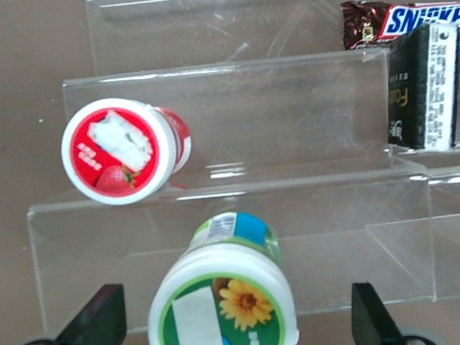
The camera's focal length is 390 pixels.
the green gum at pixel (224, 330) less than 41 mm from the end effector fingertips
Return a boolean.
true

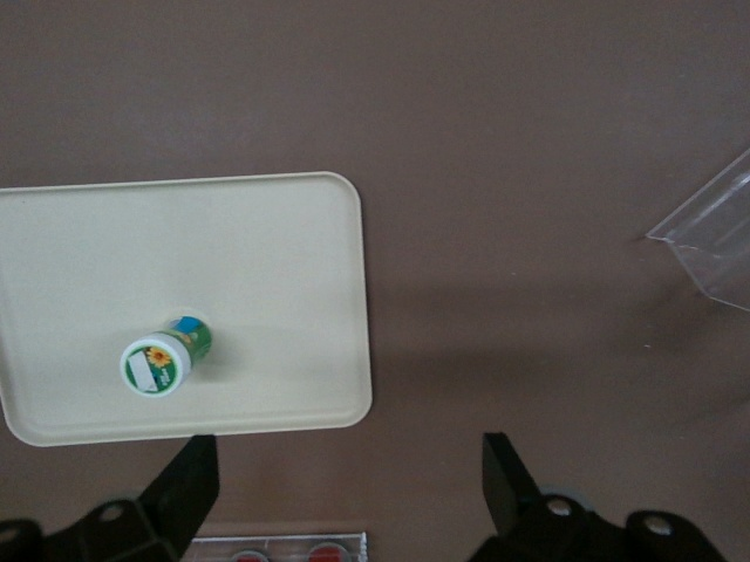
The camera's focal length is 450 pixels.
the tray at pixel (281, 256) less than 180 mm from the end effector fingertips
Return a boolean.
false

